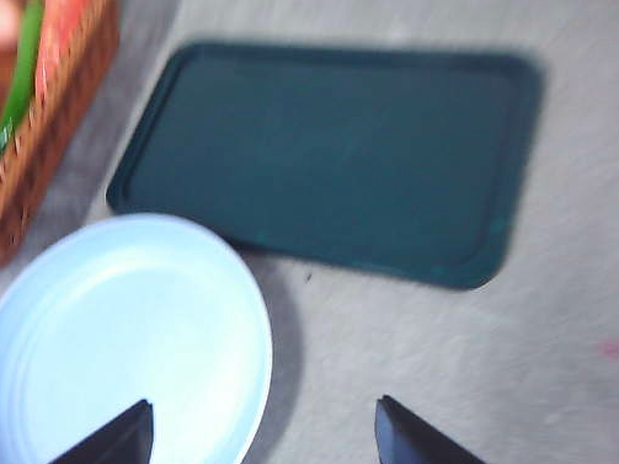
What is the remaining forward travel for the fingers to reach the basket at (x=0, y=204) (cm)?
24.5 centimetres
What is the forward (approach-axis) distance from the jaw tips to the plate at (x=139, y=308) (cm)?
22.7 centimetres
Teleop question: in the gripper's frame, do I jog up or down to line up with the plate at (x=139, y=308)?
down
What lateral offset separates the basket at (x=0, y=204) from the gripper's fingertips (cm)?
left 16.8 centimetres
